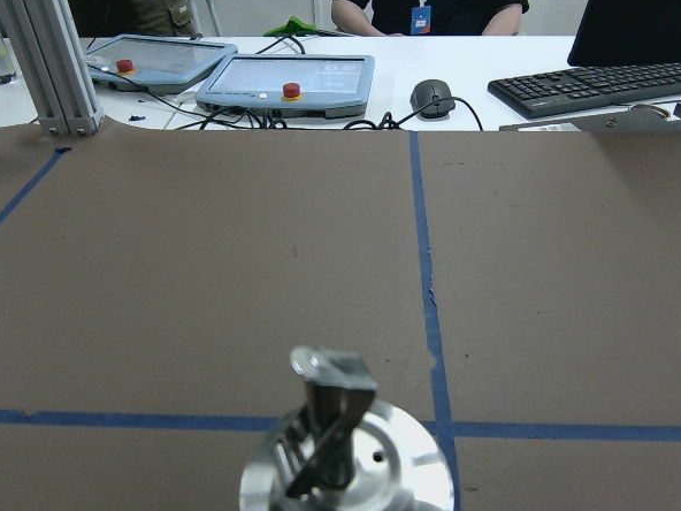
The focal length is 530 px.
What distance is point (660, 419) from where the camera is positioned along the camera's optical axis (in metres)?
0.327

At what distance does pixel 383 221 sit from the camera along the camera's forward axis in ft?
1.619

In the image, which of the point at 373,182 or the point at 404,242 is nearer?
the point at 404,242

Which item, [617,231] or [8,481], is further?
[617,231]

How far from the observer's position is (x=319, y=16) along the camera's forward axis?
2.383m

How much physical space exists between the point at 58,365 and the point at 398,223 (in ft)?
0.970

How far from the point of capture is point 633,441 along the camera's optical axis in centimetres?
31.6

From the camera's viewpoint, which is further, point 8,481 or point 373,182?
point 373,182

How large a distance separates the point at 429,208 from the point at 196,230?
0.220 meters

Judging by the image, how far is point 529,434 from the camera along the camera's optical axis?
32.1 cm

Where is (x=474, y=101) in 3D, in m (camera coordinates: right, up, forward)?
(0.238, 0.273, 0.939)

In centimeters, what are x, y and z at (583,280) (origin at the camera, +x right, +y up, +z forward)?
(19.6, -2.0, 42.7)

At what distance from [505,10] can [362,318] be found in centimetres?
147.6

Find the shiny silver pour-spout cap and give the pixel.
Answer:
(344, 466)

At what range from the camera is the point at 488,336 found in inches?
15.03

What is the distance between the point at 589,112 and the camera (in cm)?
89.7

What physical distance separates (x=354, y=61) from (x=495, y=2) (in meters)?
0.782

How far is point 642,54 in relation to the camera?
68.6 cm
